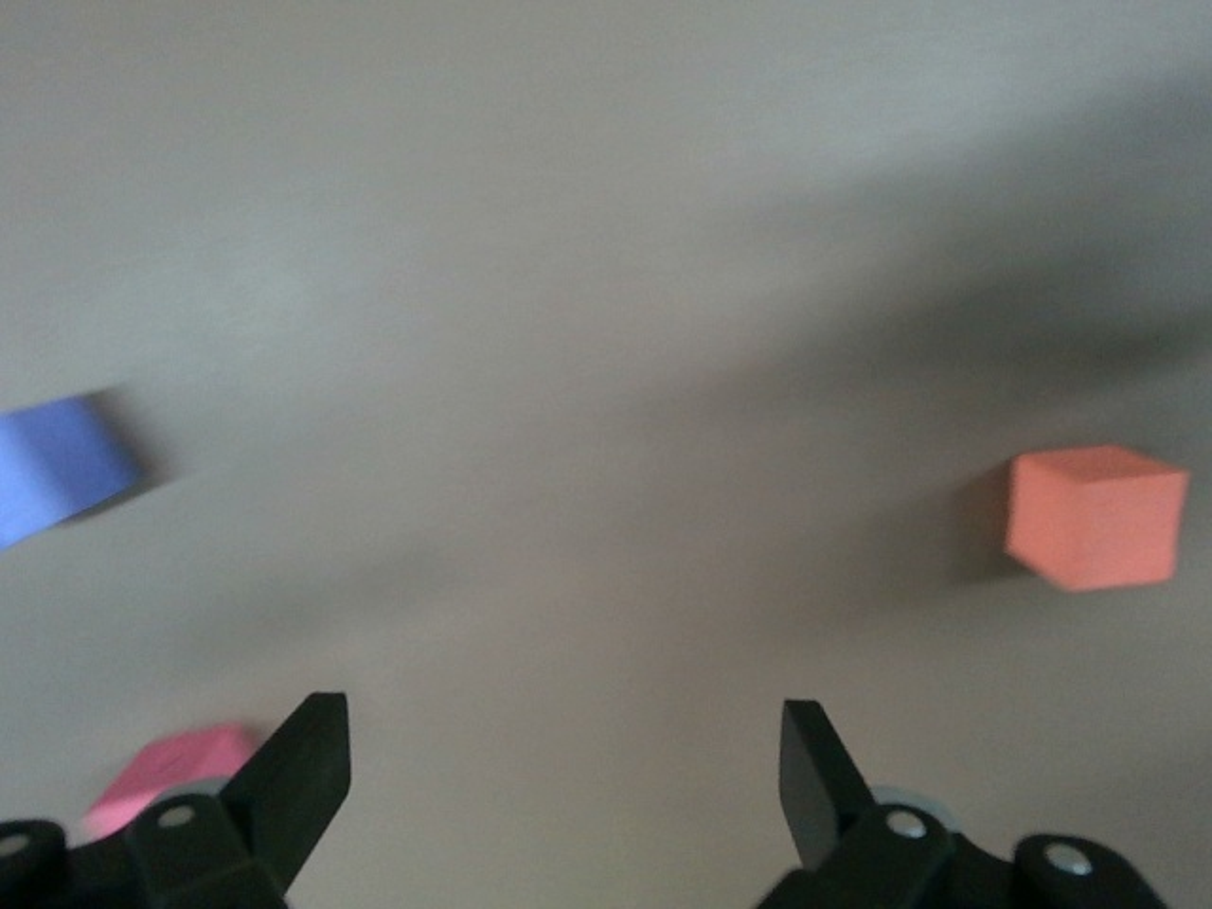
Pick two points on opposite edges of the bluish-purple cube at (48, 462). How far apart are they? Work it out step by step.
Physical span ≈ 6.0 cm
Edges: (23, 409), (73, 515)
Span in the image = √((73 − 23)² + (515 − 409)²) = 117 px
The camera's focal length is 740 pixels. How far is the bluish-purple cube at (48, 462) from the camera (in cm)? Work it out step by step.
Depth = focal length × physical span / span in the image = 740 × 6.0 / 117 = 37.9 cm
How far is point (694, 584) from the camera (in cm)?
45.9
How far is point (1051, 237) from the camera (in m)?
0.411
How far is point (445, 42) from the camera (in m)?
0.373
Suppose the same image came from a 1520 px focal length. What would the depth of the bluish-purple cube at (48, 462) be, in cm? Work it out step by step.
Depth = focal length × physical span / span in the image = 1520 × 6.0 / 117 = 77.9 cm
